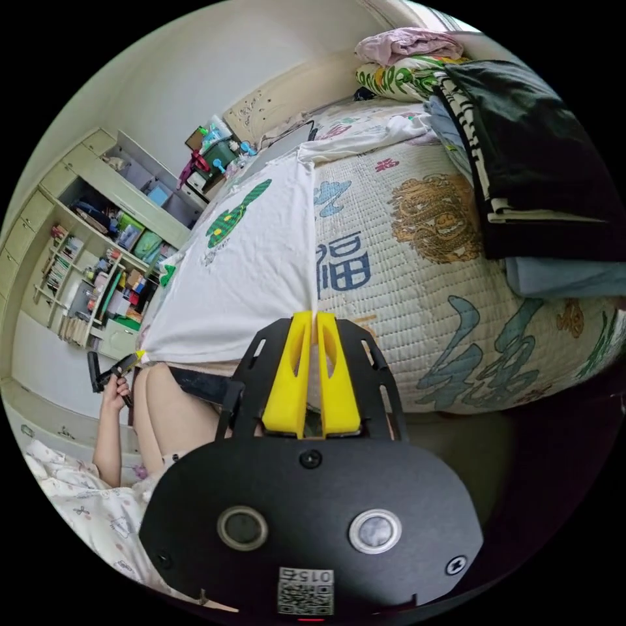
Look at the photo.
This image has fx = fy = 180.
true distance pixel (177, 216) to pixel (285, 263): 333 cm.
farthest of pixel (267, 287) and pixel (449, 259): Pixel (267, 287).
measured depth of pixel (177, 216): 223 cm.
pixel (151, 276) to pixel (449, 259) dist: 283 cm.
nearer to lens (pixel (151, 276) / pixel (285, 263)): Pixel (285, 263).
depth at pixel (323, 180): 35 cm.
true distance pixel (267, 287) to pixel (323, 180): 30 cm.
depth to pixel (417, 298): 17 cm.
